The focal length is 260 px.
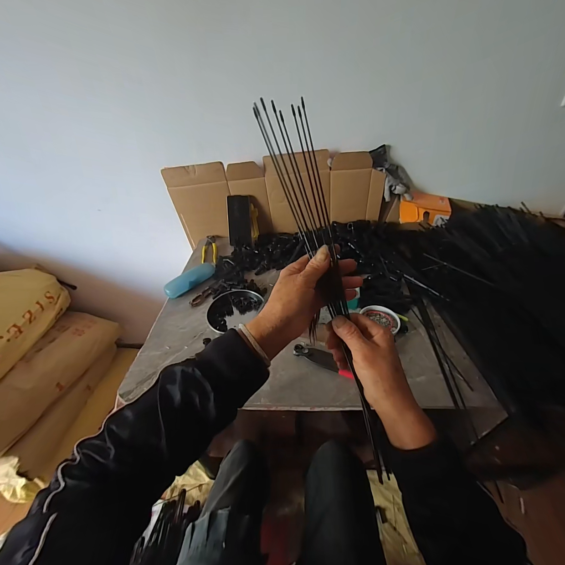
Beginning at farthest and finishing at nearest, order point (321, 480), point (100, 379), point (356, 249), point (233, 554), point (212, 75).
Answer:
point (100, 379), point (212, 75), point (356, 249), point (321, 480), point (233, 554)

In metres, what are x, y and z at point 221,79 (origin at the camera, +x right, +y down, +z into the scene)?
(-0.222, -0.739, 0.934)

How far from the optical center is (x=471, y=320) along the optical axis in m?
0.565

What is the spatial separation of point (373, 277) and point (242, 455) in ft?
1.863

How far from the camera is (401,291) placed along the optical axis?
67.9cm

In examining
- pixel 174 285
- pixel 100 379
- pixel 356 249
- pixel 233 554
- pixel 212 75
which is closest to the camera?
pixel 233 554

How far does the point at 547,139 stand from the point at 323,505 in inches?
46.91

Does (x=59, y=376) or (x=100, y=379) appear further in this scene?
(x=100, y=379)

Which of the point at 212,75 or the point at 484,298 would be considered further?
the point at 212,75

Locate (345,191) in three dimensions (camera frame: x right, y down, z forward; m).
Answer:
(0.206, -0.297, 0.836)

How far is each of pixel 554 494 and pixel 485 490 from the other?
1220 millimetres

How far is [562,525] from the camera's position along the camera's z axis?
3.059 feet

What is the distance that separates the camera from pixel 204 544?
1.548 ft

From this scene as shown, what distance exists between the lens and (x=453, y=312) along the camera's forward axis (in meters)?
0.604

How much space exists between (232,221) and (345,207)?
0.393m

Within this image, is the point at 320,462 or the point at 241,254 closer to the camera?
the point at 320,462

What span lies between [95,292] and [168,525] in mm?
1018

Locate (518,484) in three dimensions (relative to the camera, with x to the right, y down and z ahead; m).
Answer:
(0.930, 0.797, 1.010)

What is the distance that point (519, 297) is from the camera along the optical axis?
0.523 metres

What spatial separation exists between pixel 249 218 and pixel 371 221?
427 millimetres

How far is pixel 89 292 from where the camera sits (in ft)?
4.038

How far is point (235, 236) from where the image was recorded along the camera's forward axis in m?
0.912

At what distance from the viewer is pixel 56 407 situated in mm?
1003
